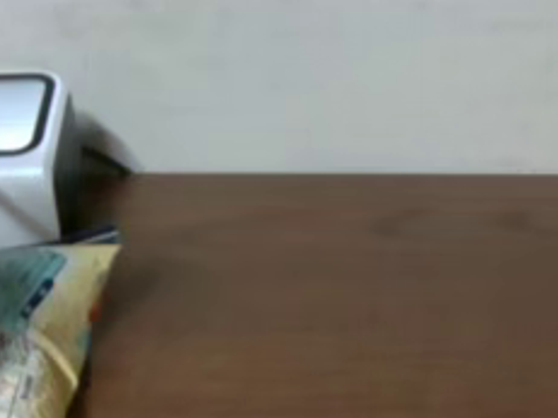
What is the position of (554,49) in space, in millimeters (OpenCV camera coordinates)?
(201, -118, 560)

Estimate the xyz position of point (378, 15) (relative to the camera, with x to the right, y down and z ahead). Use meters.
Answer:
(0.072, -0.136, 0.567)

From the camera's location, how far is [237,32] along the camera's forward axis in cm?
58.6

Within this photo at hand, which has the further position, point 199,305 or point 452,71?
point 452,71

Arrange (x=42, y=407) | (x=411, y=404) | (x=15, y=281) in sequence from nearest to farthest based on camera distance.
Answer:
(x=42, y=407), (x=411, y=404), (x=15, y=281)

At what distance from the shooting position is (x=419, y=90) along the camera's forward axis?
0.586 metres

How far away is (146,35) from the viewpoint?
23.50 inches

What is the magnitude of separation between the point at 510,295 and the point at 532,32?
0.714 ft

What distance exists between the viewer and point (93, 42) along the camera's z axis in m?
0.604

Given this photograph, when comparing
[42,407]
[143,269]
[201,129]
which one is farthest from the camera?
[201,129]

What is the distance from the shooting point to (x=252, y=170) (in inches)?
24.81

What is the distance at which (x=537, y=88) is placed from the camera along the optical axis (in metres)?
0.573

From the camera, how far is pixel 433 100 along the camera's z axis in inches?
23.11

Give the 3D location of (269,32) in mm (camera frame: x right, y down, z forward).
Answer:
(-3, -124, 583)

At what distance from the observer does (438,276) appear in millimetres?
469

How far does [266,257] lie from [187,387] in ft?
0.440

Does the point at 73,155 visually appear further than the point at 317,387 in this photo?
Yes

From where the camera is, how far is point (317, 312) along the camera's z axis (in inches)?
17.45

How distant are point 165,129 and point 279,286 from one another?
20.3 centimetres

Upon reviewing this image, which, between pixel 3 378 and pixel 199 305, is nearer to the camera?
pixel 3 378

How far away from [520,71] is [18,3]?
1.167 feet

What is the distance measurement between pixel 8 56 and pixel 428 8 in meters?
0.301

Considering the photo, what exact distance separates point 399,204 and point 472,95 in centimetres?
10.1
